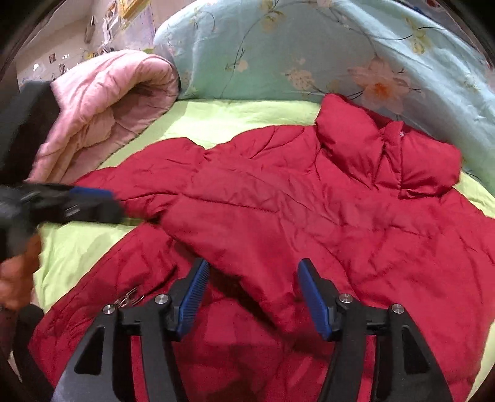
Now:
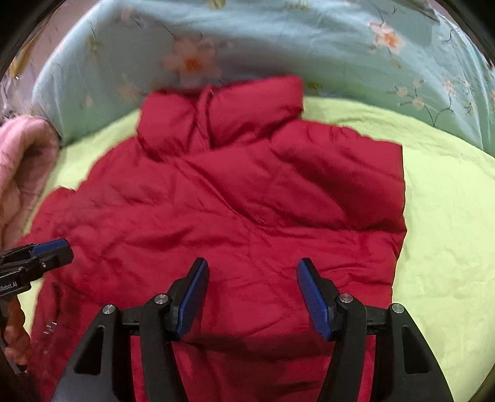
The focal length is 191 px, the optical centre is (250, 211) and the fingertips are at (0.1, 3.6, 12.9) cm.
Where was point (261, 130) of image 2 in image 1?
[438, 188]
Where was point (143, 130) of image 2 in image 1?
[334, 131]
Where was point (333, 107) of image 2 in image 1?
[470, 185]
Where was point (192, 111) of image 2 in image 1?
[381, 138]
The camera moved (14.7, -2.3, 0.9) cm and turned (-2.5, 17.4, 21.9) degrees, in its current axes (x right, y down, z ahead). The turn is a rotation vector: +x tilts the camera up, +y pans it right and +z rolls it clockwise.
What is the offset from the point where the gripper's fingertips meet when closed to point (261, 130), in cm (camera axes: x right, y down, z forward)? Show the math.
Same point in image 1: (438, 188)
Lens distortion: too large to triangulate
Estimated depth ≈ 20.5 cm
Right of the camera ≈ 1.2 cm
Down from the camera ≈ -9.4 cm
Offset = (right, down, depth) - fingertips = (1.2, -9.4, 20.5) - (0.1, 3.6, 12.9) = (1.1, -13.0, 7.6) cm
Between the fingers? no
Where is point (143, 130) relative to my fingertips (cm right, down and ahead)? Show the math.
Same point in image 1: (334, 131)
Lens distortion: too large to triangulate
Estimated depth ≈ 23.4 cm
Right of the camera ≈ -16.0 cm
Down from the camera ≈ -12.1 cm
Offset = (right, down, depth) - fingertips = (-16.0, -12.1, 23.4) - (0.1, 3.6, 12.9) = (-16.1, -15.7, 10.5) cm
Between the fingers? no
